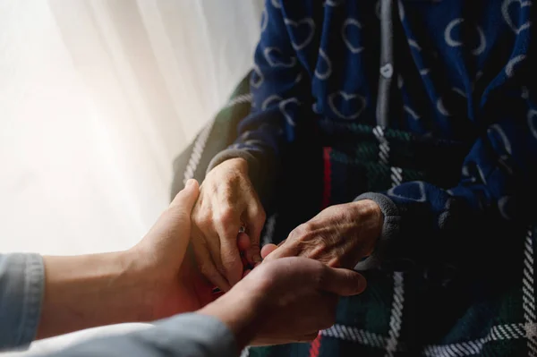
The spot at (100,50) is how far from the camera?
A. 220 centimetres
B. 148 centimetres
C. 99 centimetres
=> C
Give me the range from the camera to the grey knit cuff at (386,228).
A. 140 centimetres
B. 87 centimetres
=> B
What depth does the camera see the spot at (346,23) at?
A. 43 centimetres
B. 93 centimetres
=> B
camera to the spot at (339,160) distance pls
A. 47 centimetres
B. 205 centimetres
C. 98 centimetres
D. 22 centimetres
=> C
